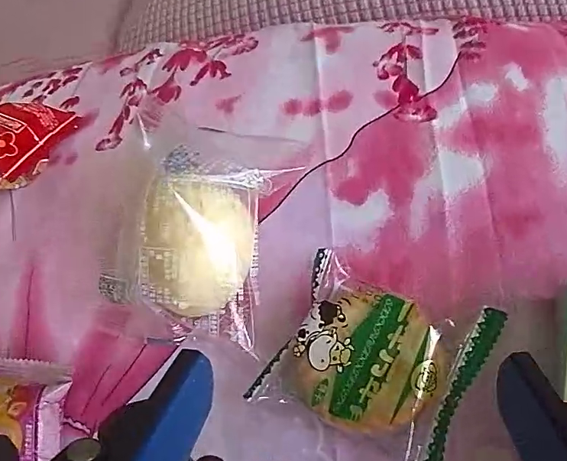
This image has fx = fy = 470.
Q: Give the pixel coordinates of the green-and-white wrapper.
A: 372,370
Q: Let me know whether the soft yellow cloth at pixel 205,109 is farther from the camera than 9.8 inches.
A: Not visible
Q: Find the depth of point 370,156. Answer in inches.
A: 7.7
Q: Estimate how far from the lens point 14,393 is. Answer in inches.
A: 7.0
